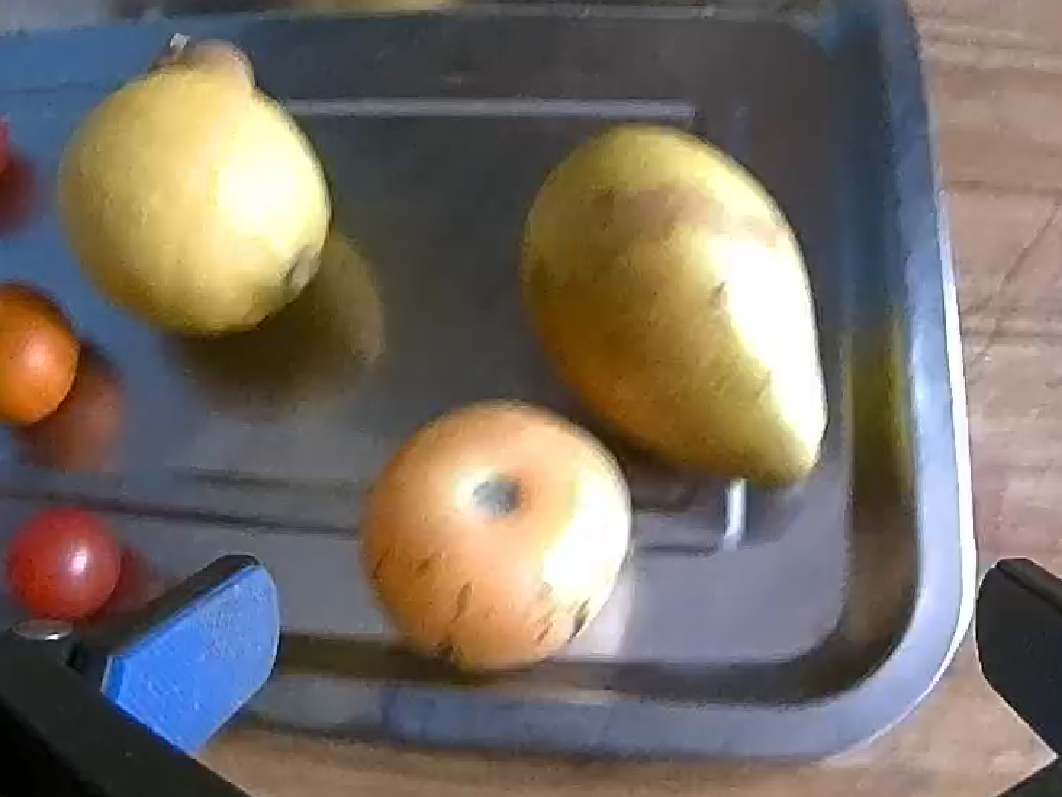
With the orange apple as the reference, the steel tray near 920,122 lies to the right in the picture.
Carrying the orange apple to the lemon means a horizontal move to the left in the frame.
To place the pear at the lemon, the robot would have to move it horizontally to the left in the image.
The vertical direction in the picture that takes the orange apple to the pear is up.
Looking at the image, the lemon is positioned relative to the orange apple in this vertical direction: up.
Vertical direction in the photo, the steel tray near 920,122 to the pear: down.
